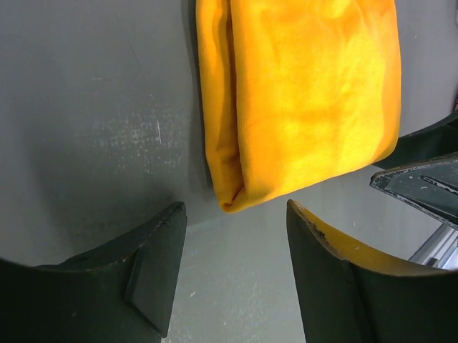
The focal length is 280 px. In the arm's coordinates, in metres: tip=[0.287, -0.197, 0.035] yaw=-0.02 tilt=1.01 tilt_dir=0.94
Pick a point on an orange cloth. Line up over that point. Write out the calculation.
Orange cloth: pixel (301, 74)
Where the gripper would land: (228, 206)
Error right in the picture ≈ 0.039 m
Error up in the picture ≈ 0.073 m
Picture right, in the arm's axes = (cos(yaw), sin(yaw)) = (cos(-0.02), sin(-0.02)) = (1.000, -0.020)
Picture up, in the arm's axes = (-sin(yaw), cos(yaw)) = (0.020, 1.000)
Move = error right × picture right + error up × picture up = 0.039 × (1.000, -0.020) + 0.073 × (0.020, 1.000) = (0.040, 0.072) m
Goal = tip + move = (0.287, -0.197) + (0.040, 0.072) = (0.327, -0.125) m
Distance to move = √(0.040² + 0.072²) = 0.082 m
Already lined up (within 0.02 m)? 0.082 ≥ 0.02, so no
